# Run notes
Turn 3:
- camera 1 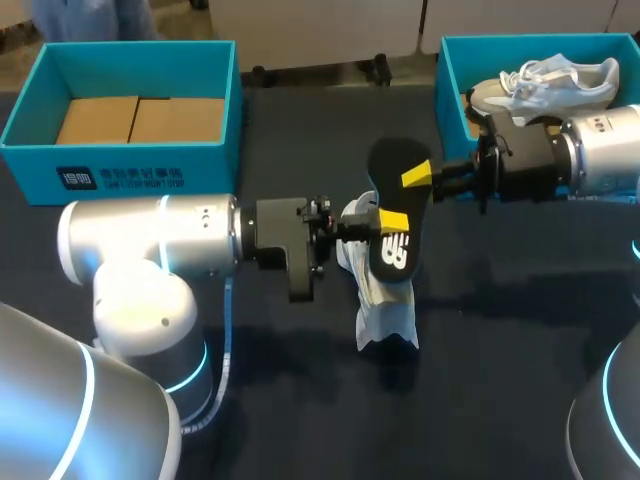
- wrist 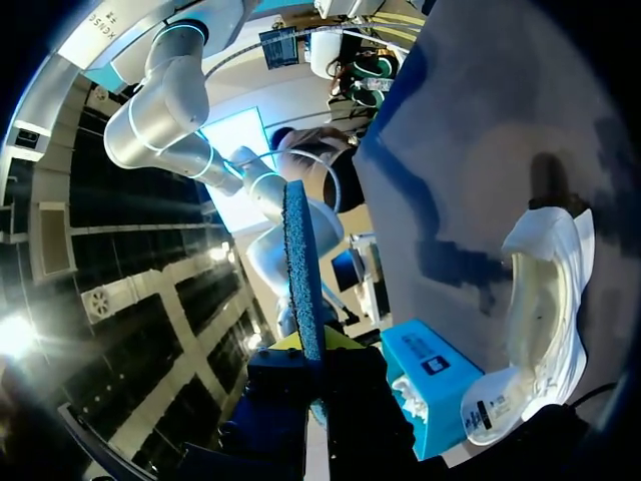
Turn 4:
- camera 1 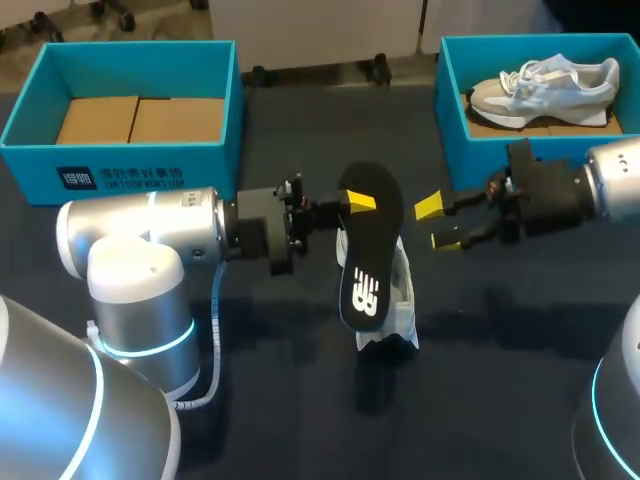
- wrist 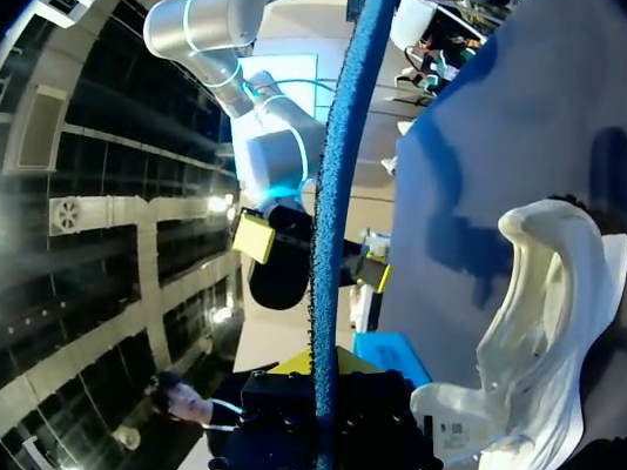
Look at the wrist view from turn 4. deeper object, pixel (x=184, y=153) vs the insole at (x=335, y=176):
Pixel (x=184, y=153).
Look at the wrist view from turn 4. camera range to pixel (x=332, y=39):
1.8 m.
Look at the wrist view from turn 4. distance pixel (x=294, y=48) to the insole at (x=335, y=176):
2.5 m.
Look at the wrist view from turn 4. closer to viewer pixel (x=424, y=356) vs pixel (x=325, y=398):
Pixel (x=325, y=398).
